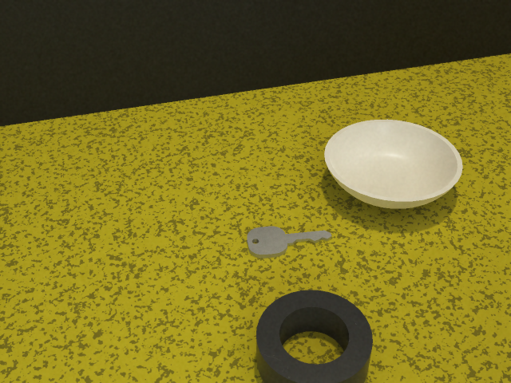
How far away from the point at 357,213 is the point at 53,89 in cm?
23.5

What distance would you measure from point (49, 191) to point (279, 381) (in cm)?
20.7

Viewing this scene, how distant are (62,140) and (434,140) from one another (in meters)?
0.256

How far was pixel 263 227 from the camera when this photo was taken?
1.188 ft

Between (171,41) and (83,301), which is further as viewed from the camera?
(171,41)

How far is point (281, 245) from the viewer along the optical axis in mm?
350

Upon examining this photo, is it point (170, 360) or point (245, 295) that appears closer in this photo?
point (170, 360)

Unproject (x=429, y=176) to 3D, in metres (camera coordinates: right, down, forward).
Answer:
(0.111, -0.009, 0.391)

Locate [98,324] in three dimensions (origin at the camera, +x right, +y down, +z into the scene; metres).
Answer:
(-0.080, 0.068, 0.313)

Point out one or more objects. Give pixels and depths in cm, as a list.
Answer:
- bowl (393,163): 40.5 cm

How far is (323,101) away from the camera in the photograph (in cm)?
47.2

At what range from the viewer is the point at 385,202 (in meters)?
0.352

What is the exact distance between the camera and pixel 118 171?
1.342 feet

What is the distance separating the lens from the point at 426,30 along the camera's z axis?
0.491m

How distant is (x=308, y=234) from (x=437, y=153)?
0.106m

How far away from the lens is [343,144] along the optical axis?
403 millimetres

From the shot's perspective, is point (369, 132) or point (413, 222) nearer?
point (413, 222)

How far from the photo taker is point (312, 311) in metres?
0.298
